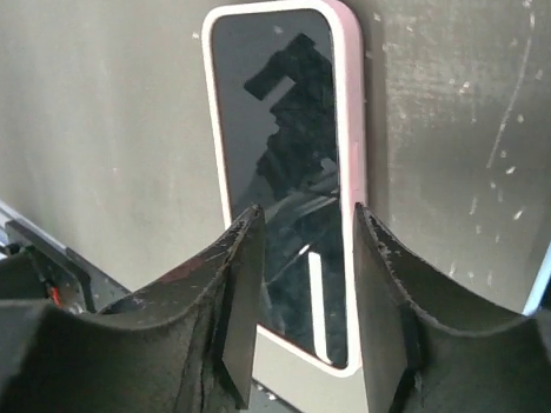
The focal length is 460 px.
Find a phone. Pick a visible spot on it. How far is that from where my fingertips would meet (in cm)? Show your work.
Where the fingertips would meet: pixel (309, 216), depth ≈ 14.9 cm
Phone: pixel (283, 60), depth ≈ 16.9 cm
Forward = object depth - fingertip depth = 16.9 - 14.9 = 2.0 cm
Right of the fingertips ≈ -1.0 cm
Down from the fingertips ≈ -5.4 cm
Distance = √(forward² + right² + down²) = √(2.0² + (-1.0)² + (-5.4)²) = 5.8 cm
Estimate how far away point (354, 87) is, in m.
0.156
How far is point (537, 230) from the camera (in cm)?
13.4
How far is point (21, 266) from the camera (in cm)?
43.5
